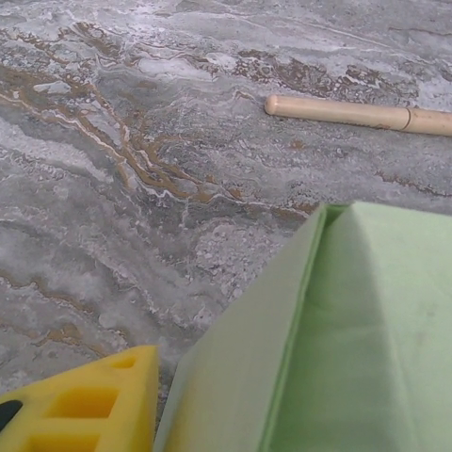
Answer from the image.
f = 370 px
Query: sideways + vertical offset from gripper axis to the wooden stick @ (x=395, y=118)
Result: 115 millimeters to the right; 39 millimeters up
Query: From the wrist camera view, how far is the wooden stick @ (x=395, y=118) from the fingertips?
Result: about 184 millimeters
